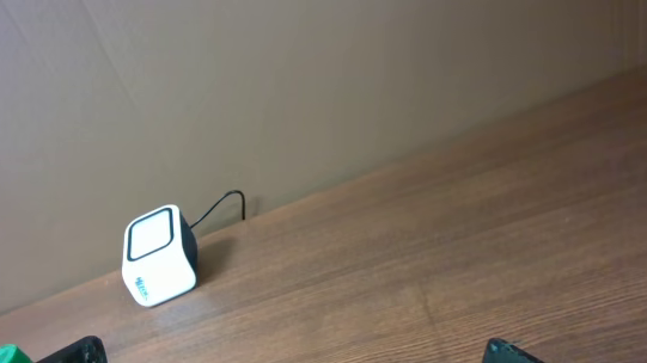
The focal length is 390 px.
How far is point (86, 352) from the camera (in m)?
0.09
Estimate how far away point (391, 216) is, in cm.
47.9
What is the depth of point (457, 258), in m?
0.37
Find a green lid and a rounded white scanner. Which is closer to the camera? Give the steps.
Green lid: at (6, 360), depth ≈ 37.5 cm
Rounded white scanner: at (160, 242), depth ≈ 52.1 cm
Comparison: 37.5 < 52.1
Closer: green lid
